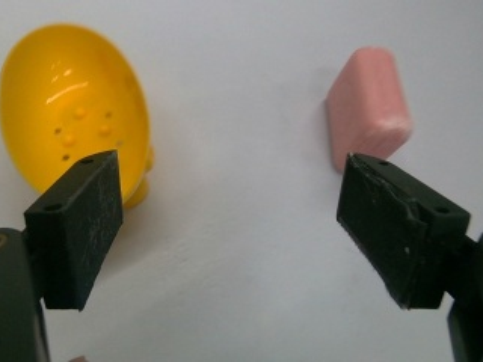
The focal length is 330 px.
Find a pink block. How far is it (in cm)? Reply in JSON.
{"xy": [369, 115], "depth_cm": 19.8}
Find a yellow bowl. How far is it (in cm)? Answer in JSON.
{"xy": [73, 109], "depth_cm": 20.4}
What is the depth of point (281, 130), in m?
0.251
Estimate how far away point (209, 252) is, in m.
0.198
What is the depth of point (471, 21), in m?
0.352
